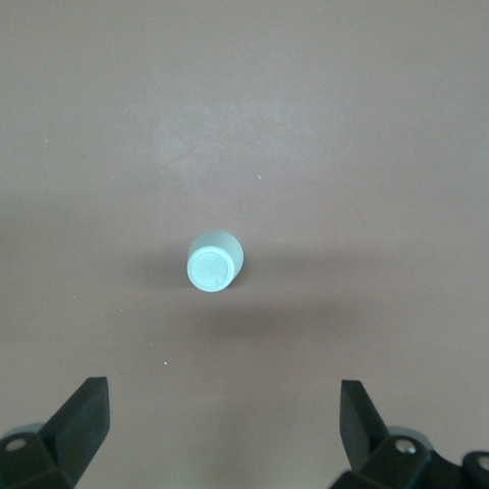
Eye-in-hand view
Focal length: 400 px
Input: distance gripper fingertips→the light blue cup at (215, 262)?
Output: The distance separating the light blue cup at (215, 262) from the fingertips is 30.6 cm.
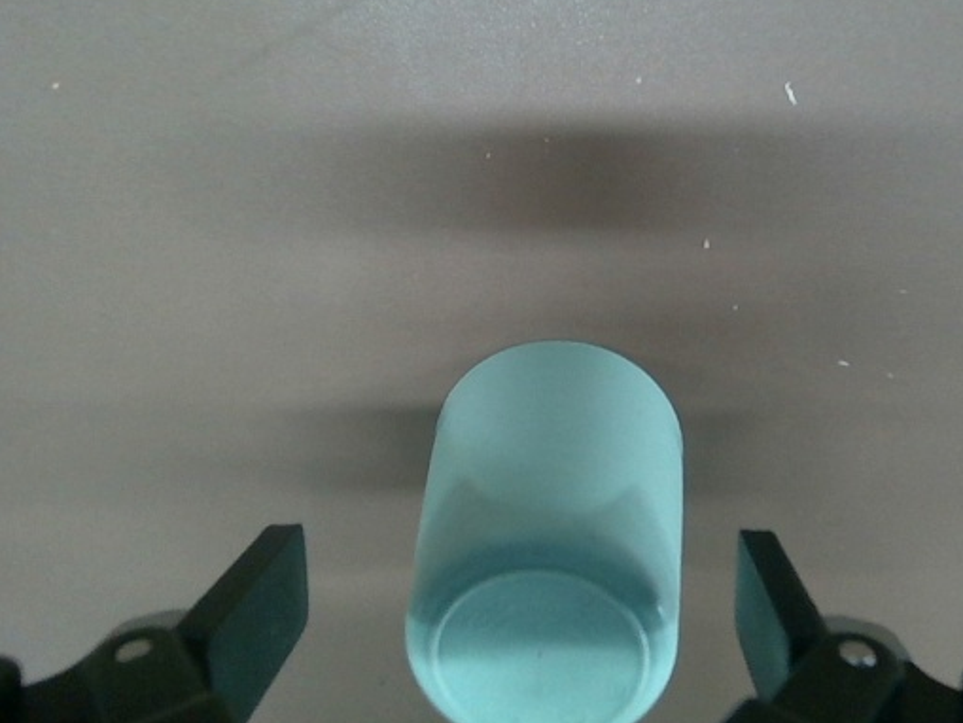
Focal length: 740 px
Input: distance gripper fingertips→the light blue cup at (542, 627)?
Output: The distance separating the light blue cup at (542, 627) from the fingertips is 2.4 cm.
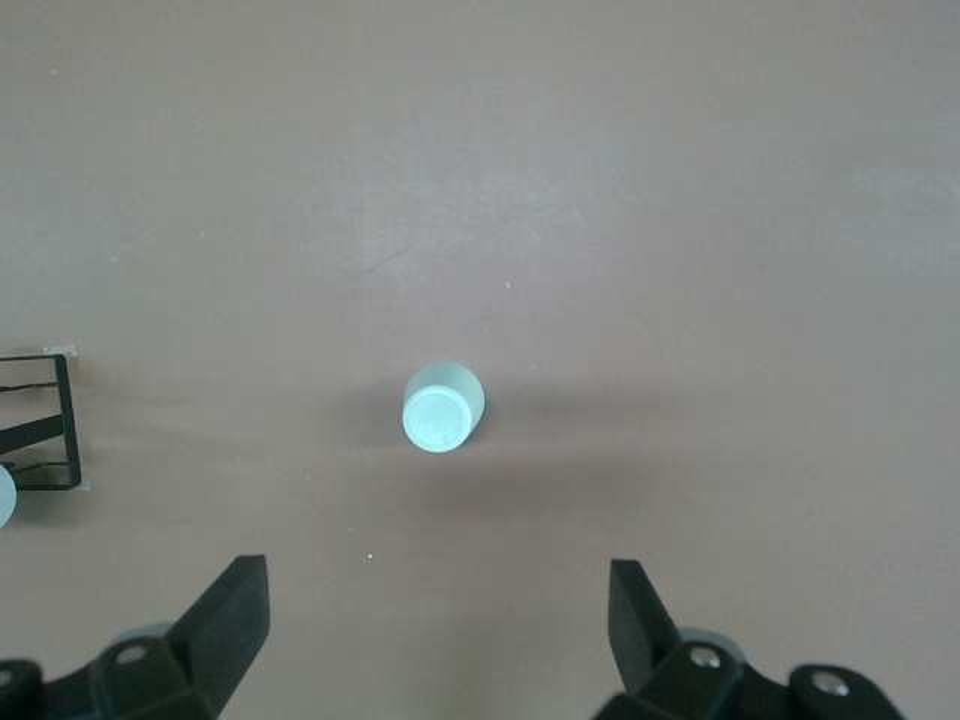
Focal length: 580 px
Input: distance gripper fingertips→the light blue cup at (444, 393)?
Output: The distance separating the light blue cup at (444, 393) from the fingertips is 30.8 cm.
